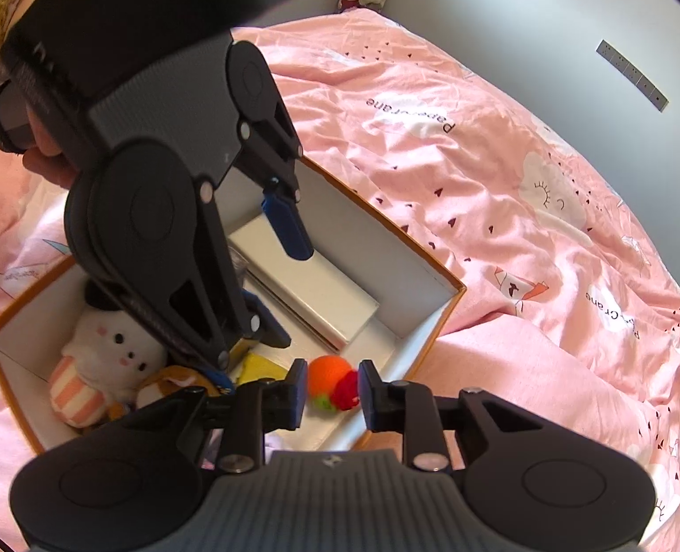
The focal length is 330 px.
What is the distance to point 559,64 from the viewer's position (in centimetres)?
111.0

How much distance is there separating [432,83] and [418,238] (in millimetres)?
394

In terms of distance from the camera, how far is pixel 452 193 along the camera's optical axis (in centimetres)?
44.7

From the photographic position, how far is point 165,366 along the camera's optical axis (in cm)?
21.7

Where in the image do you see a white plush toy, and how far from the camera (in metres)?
(112, 340), 0.182 metres

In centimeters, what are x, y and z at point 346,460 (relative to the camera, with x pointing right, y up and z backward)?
(0.1, -3.5, -5.6)

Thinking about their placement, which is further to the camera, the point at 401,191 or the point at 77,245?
the point at 401,191

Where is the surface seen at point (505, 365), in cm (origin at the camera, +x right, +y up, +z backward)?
(14.5, -7.7, -25.7)

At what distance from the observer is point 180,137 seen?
0.091 m

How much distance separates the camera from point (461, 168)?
0.479 meters

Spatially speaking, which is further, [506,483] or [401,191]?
[401,191]

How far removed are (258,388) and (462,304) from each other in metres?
0.287

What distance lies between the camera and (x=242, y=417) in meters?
0.074

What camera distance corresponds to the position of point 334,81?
0.564 m

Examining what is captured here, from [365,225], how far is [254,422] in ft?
0.737

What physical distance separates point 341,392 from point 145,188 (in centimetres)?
21.3

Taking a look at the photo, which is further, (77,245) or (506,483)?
(77,245)

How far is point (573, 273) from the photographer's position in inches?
17.76
